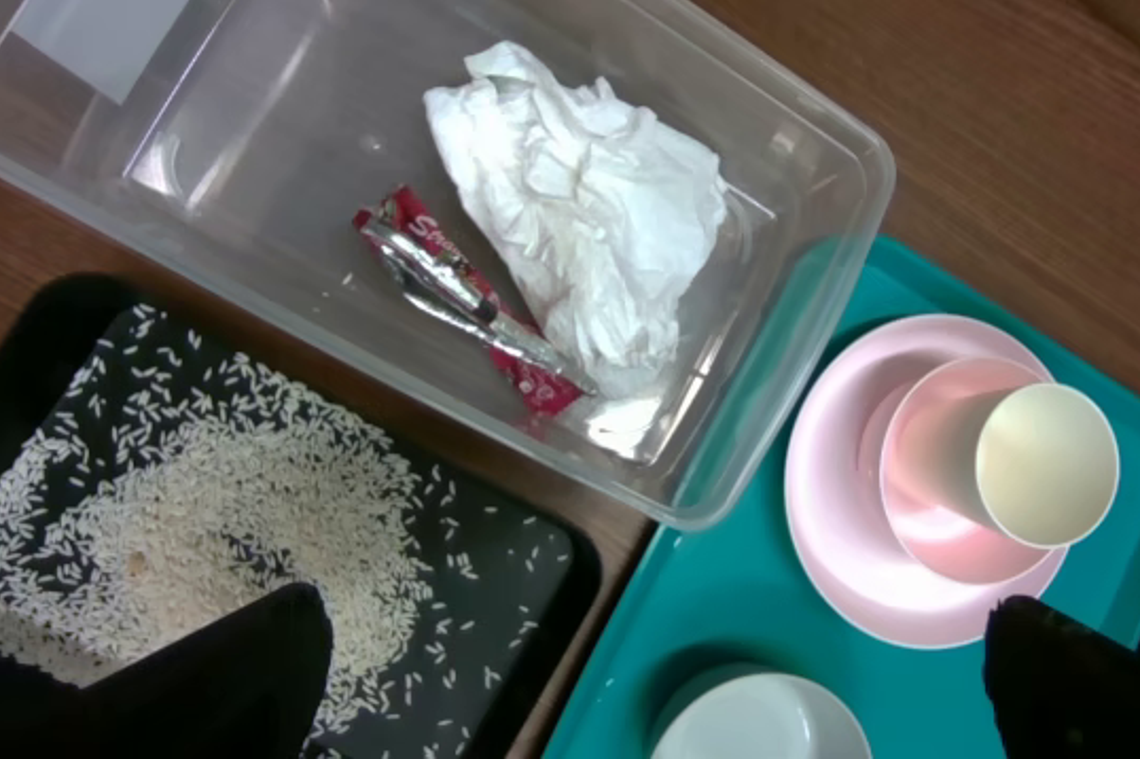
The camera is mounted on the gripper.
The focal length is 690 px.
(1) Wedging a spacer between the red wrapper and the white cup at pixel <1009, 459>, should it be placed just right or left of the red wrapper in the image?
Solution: right
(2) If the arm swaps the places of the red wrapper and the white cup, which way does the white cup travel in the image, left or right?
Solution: left
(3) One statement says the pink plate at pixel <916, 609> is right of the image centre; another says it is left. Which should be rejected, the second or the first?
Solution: the second
